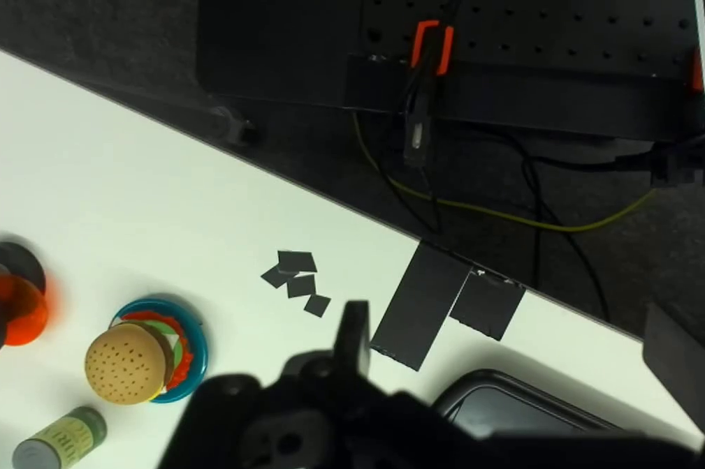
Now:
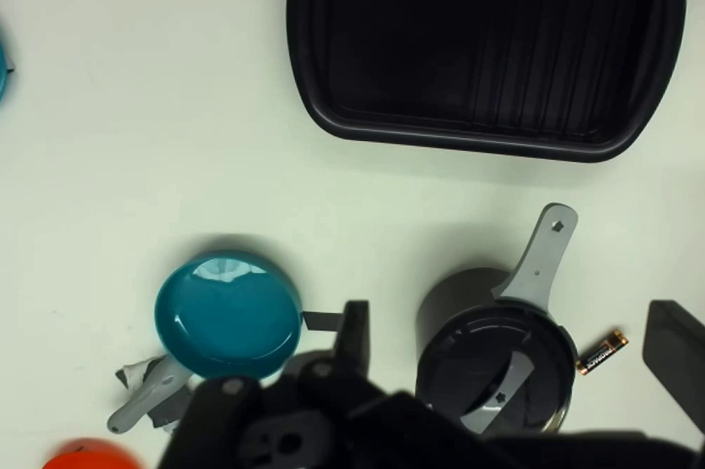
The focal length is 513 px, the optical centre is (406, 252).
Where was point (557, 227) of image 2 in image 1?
out of view
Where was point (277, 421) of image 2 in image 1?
on the gripper
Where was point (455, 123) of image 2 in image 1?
out of view
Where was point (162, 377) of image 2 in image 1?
out of view
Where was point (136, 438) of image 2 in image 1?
out of view
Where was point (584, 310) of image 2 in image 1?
out of view
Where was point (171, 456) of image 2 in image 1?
on the gripper
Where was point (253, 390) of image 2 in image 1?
on the gripper
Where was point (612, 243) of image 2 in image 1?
out of view
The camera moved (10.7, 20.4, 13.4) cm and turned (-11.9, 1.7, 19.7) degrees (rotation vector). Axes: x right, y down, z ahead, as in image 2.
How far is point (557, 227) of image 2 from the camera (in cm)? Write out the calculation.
Same point in image 1: out of view, so can't triangulate
Estimated depth ~ 34.1 cm
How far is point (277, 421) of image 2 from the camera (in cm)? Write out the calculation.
Same point in image 1: it moves with the camera, so can't triangulate
Estimated depth ~ 11.1 cm
